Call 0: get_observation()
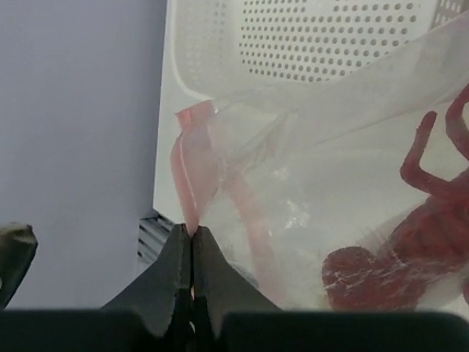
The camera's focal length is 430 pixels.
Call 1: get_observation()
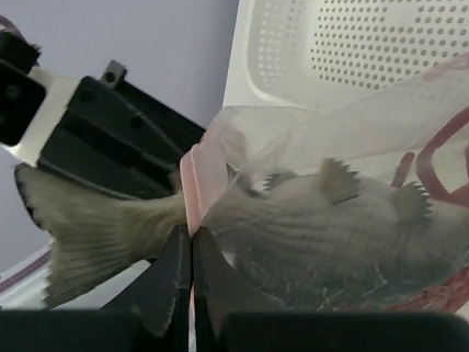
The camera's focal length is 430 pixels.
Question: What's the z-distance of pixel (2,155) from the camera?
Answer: 66.8 cm

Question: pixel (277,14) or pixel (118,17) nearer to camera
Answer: Pixel (277,14)

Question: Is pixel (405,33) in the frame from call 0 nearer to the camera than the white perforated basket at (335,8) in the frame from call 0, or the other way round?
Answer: Pixel (405,33) in the frame from call 0

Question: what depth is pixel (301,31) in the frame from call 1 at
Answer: 61.9 cm

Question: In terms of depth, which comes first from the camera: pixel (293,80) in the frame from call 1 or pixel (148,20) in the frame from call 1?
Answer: Pixel (293,80) in the frame from call 1

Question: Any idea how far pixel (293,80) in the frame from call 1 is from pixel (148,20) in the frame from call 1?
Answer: 29.2 cm

